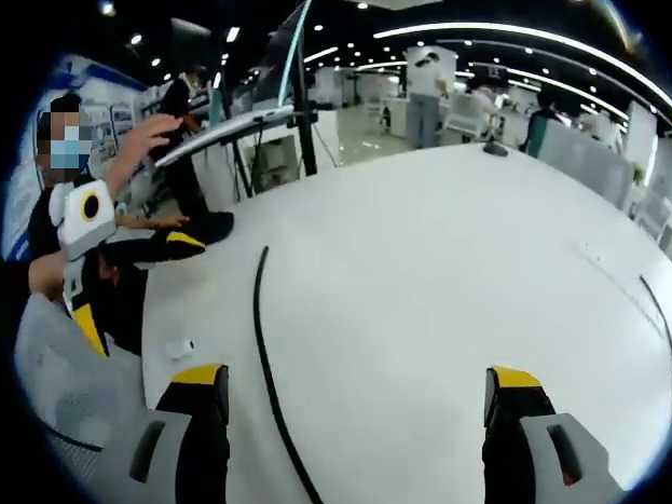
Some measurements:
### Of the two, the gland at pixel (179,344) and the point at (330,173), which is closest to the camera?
gland at pixel (179,344)

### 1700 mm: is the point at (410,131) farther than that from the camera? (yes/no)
yes

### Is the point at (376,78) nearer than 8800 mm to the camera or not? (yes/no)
yes

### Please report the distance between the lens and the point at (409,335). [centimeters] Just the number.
17.0

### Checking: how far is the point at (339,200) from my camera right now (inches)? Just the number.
13.8

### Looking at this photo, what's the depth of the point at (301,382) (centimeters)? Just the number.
15.0

